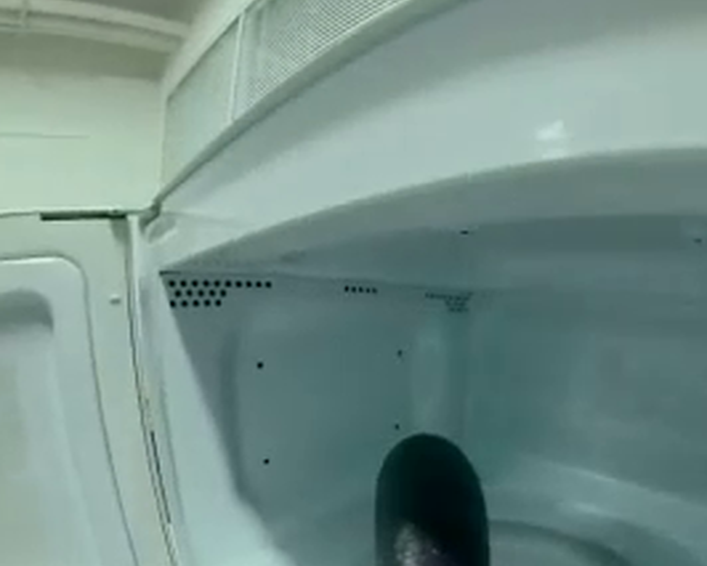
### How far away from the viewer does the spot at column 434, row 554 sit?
9.5 cm

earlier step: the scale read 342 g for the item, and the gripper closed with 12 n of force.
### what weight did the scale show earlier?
342 g

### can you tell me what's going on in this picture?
it's a close view into what looks like an open white microwave, with a dark, rounded, oblong object poking up from the bottom of the frame.

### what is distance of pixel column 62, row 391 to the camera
17.8 cm

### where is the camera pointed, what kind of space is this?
it's looking into the pale, hollow inside of a kitchen appliance that looks like a microwave.

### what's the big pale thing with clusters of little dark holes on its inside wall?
it looks like a microwave with its door open.

